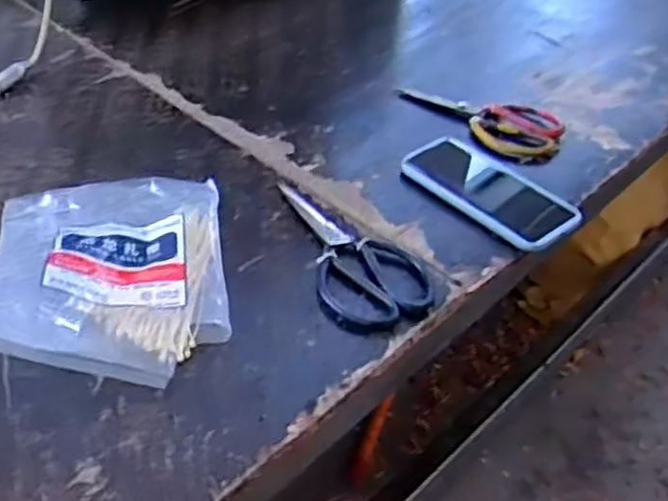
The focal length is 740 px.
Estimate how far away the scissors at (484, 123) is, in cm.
83.2
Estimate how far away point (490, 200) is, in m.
0.733
